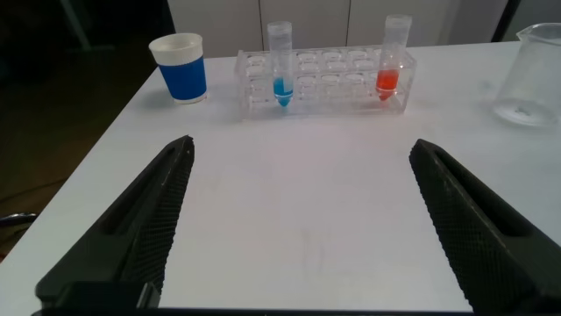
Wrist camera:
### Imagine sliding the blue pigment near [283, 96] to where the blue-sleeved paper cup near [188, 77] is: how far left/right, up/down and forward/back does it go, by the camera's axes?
left by 144 millimeters / up by 35 millimeters / forward by 33 millimeters

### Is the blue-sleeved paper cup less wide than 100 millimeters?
yes

